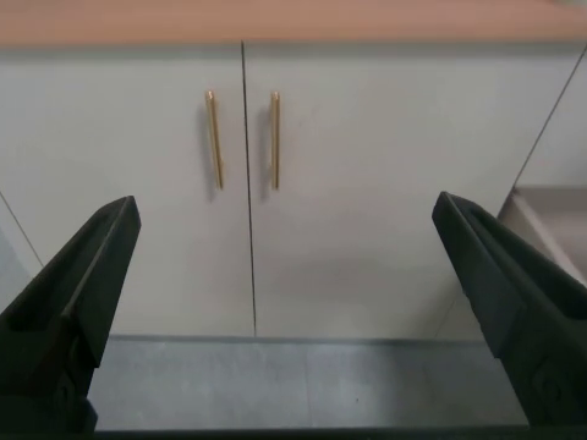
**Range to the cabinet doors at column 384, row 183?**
60.3 cm.

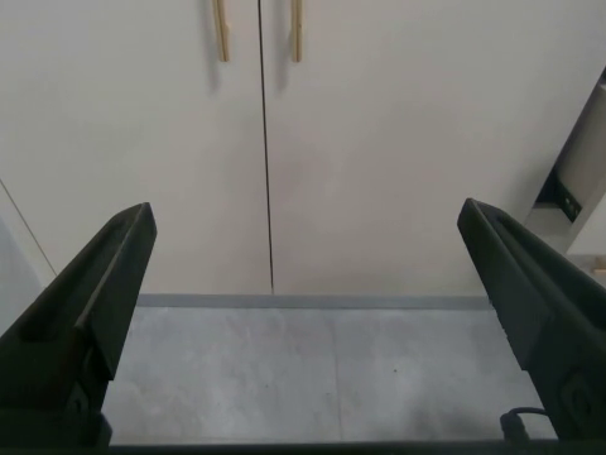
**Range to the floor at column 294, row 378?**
74.5 cm.

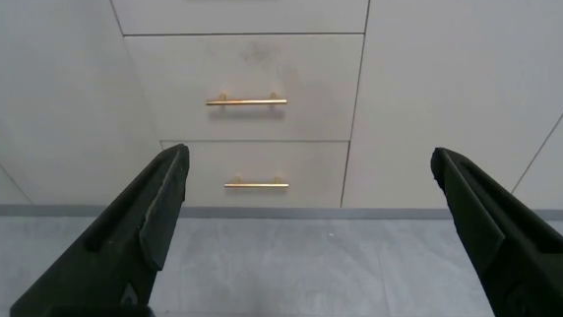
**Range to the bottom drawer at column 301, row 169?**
75.9 cm.

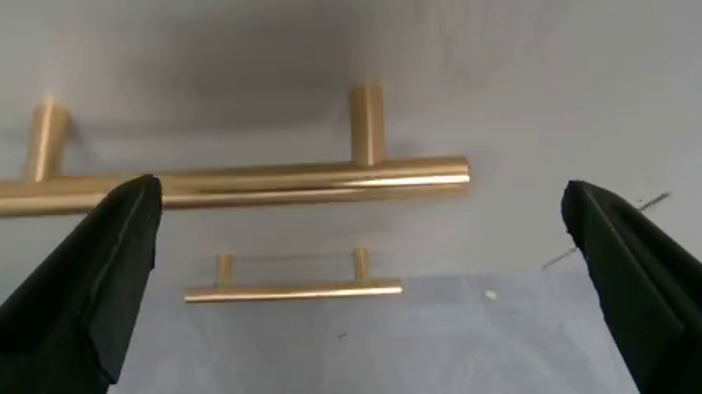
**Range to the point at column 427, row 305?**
53.2 cm.

